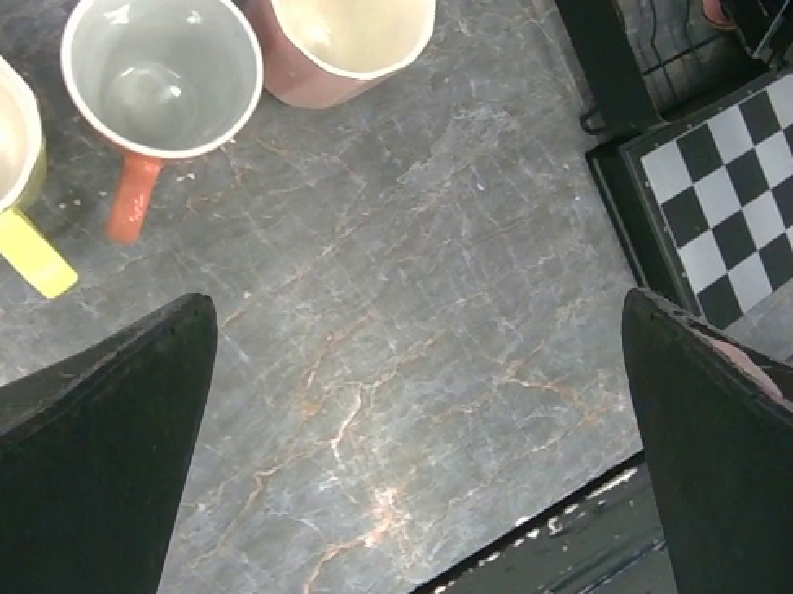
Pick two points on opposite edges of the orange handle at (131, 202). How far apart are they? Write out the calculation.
Actual span ≈ 3.9 cm
Edge pixels: (122, 241), (144, 156)
Span in pixels = √((144 − 122)² + (241 − 156)²) = 88 px
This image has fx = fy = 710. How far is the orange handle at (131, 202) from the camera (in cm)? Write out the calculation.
Distance = focal length × actual span ÷ span in pixels = 710 × 3.9 ÷ 88 = 31.5 cm
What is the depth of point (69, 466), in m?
0.088
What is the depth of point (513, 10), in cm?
49.6
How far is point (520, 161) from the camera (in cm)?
49.0
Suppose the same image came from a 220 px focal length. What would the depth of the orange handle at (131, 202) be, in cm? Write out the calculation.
Distance = focal length × actual span ÷ span in pixels = 220 × 3.9 ÷ 88 = 9.8 cm
